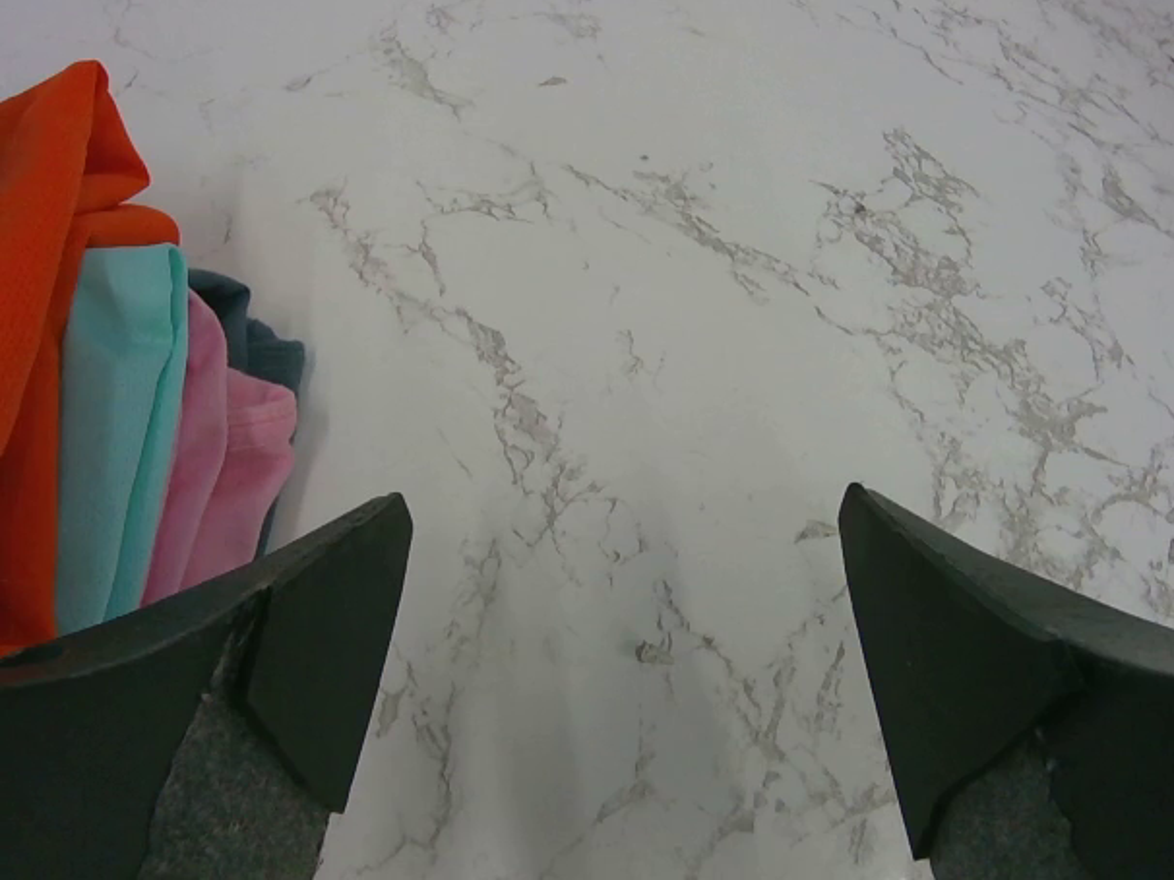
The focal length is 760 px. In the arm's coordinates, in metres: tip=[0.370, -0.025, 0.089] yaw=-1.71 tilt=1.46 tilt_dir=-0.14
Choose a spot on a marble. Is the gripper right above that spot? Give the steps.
Marble: pixel (648, 249)
Spot straight below the gripper: (623, 633)
Gap right in the image ≈ 0.009 m
Gap up in the image ≈ 0.144 m
Image right, in the arm's axes = (cos(yaw), sin(yaw)) = (cos(-1.71), sin(-1.71)) = (-0.139, -0.990)
Image up, in the arm's axes = (-sin(yaw), cos(yaw)) = (0.990, -0.139)
Move = gap right * image right + gap up * image up = 0.009 * (-0.139, -0.990) + 0.144 * (0.990, -0.139) = (0.141, -0.029) m
Goal = tip + move = (0.370, -0.025) + (0.141, -0.029) = (0.511, -0.054) m
Distance to move = sqrt(0.141^2 + (-0.029)^2) = 0.144 m
Lined up (within 0.02 m)? 0.144 >= 0.02, so no
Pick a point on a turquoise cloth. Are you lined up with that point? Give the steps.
Turquoise cloth: pixel (123, 357)
Spot straight below the gripper: (623, 633)
Gap right in the image ≈ -0.112 m
Gap up in the image ≈ 0.038 m
Image right, in the arm's axes = (cos(yaw), sin(yaw)) = (cos(-1.71), sin(-1.71)) = (-0.139, -0.990)
Image up, in the arm's axes = (-sin(yaw), cos(yaw)) = (0.990, -0.139)
Move = gap right * image right + gap up * image up = -0.112 * (-0.139, -0.990) + 0.038 * (0.990, -0.139) = (0.053, 0.106) m
Goal = tip + move = (0.370, -0.025) + (0.053, 0.106) = (0.423, 0.081) m
Distance to move = sqrt(0.053^2 + 0.106^2) = 0.119 m
Lined up (within 0.02 m)? 0.119 >= 0.02, so no
